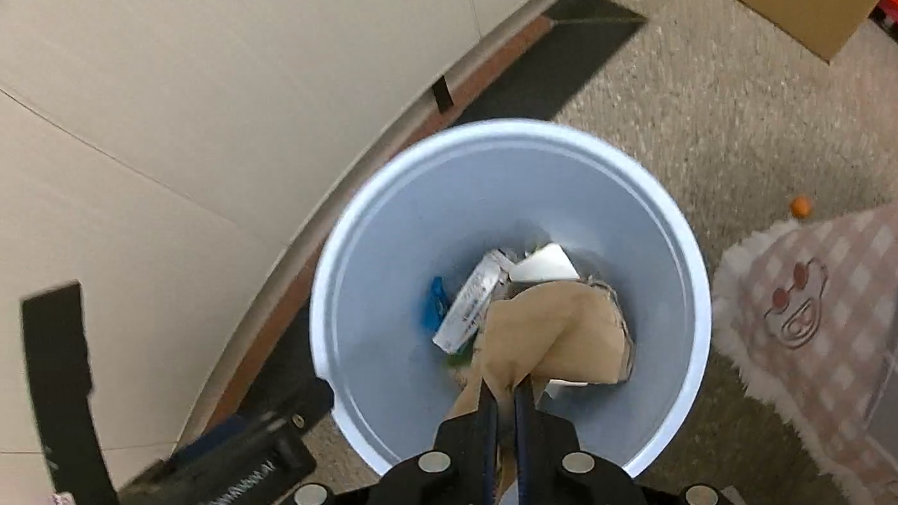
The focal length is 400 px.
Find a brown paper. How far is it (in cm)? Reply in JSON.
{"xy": [559, 329], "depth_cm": 12.1}
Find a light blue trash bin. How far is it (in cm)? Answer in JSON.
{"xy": [516, 184], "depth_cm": 30.0}
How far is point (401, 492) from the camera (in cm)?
6.7
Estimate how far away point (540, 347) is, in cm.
11.9
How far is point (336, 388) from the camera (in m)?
0.223
